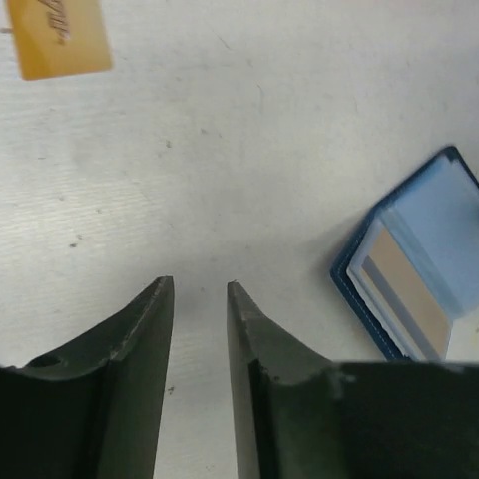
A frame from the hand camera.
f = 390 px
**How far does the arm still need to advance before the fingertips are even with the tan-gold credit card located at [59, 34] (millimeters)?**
164

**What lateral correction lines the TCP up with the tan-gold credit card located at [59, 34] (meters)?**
left: 0.089

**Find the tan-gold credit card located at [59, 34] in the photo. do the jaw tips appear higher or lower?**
lower

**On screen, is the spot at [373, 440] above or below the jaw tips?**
below

